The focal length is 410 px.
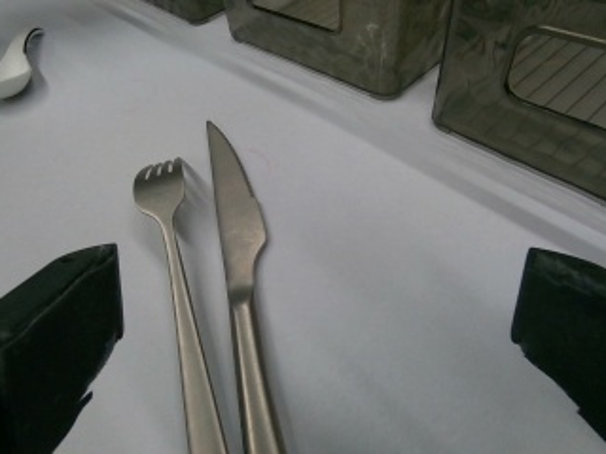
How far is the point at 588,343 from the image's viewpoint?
0.248 feet

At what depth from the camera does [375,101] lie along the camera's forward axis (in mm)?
238

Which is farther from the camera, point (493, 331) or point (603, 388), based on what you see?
point (493, 331)

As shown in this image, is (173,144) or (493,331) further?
(173,144)

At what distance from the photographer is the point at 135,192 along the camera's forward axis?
7.59 inches

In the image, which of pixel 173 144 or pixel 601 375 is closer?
pixel 601 375

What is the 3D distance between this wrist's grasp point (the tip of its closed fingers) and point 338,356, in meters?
0.053

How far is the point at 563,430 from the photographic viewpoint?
0.421 ft

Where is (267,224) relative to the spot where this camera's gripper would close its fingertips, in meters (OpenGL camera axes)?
(-0.017, 0.010, -0.077)

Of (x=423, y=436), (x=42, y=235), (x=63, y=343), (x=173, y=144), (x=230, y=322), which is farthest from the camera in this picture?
(x=173, y=144)

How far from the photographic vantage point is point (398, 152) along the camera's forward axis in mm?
210

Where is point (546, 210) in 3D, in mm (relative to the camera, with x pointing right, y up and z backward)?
(102, 7, -180)

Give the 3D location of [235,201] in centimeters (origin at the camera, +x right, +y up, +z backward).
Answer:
(-3.3, 1.2, -19.8)

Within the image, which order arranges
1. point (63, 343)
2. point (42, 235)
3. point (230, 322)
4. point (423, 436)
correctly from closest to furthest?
point (63, 343) → point (423, 436) → point (230, 322) → point (42, 235)

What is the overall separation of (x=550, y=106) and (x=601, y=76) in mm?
39

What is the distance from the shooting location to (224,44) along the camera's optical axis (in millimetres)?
300

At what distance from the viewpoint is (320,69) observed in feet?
0.842

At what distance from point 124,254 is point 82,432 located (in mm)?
77

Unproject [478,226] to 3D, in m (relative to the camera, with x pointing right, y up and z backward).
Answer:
(0.073, 0.000, -0.178)

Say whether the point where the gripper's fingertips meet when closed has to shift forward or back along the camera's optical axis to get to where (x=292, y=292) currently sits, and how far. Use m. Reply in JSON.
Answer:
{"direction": "forward", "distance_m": 0.053}

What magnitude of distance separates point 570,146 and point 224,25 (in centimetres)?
25.5

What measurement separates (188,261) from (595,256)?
163 mm

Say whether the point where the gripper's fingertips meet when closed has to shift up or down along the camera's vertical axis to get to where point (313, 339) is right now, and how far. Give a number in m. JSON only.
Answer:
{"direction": "down", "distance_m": 0.033}

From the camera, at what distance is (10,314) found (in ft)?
0.191

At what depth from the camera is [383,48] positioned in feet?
0.718

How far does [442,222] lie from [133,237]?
141 mm
